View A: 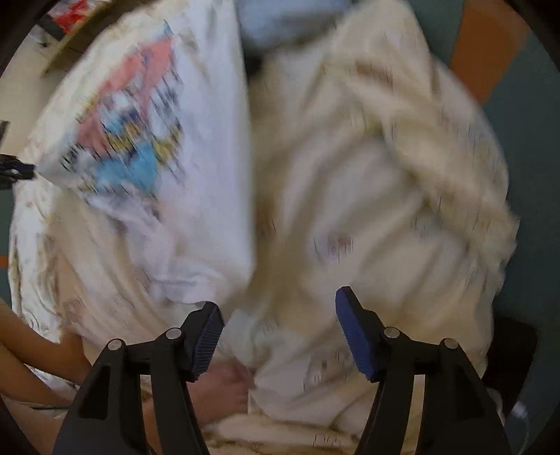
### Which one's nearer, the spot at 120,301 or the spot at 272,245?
The spot at 272,245 is nearer the lens.

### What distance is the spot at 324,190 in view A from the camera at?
Looks like 16.2 centimetres.

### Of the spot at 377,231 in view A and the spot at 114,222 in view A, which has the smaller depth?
Pretty sure it's the spot at 377,231 in view A.

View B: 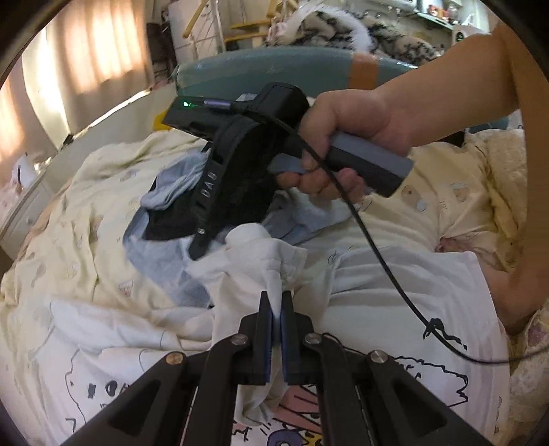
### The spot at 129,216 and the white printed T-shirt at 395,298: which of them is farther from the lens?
The spot at 129,216 lies farther out.

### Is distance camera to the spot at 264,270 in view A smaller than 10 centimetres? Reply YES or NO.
NO

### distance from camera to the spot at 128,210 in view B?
It's roughly 34.1 centimetres from the lens.

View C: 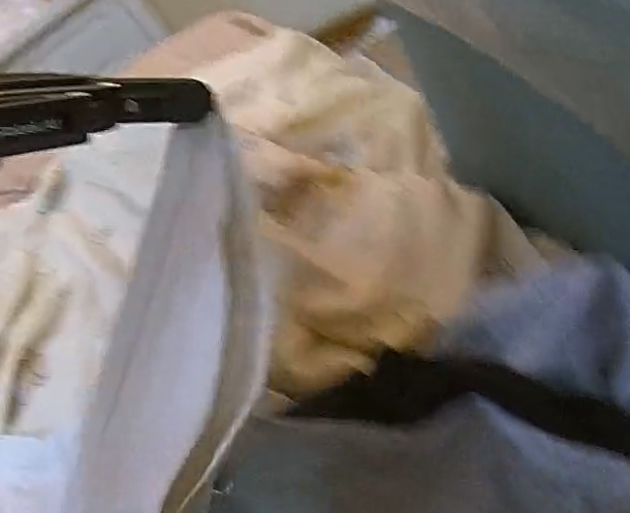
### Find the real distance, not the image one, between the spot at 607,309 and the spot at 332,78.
It comes to 37.7 centimetres.

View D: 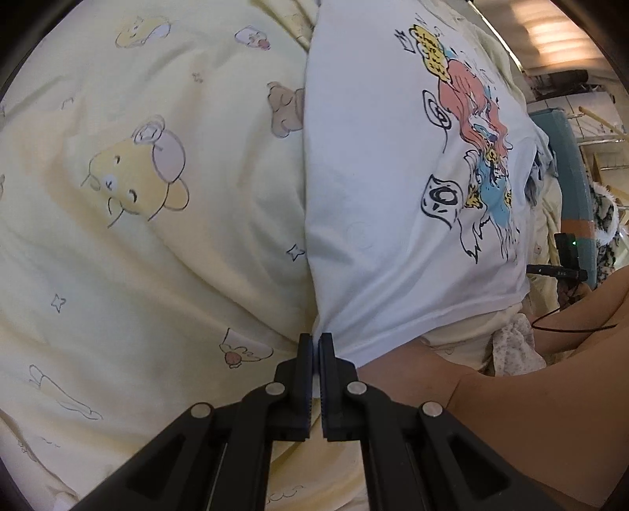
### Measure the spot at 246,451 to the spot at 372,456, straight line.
They're about 3.3 centimetres apart.

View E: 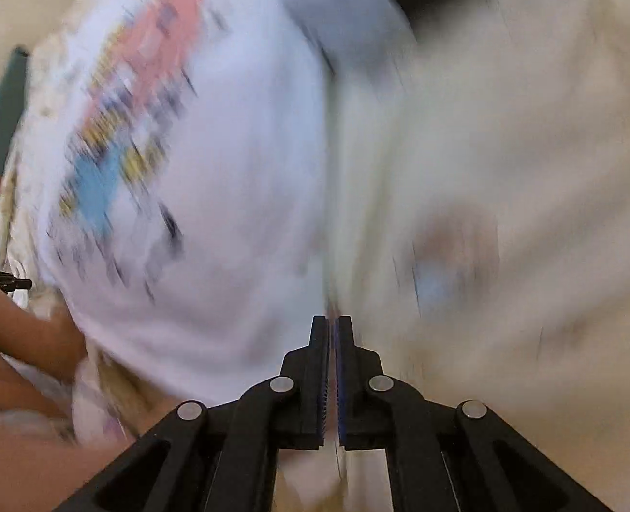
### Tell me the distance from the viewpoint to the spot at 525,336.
Close to 11.3 centimetres.

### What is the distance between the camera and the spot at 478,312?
Approximately 12.8 centimetres.

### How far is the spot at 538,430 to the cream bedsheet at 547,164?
Around 13.8 centimetres.

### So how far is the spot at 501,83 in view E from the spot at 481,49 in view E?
Roughly 2.5 centimetres in a straight line.

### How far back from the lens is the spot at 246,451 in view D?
Somewhere near 4.9 centimetres.

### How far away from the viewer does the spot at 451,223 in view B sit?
I'd say 26.2 centimetres.

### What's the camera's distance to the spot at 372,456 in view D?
4.9 centimetres or so.

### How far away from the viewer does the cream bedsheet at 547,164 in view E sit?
10.1 centimetres.

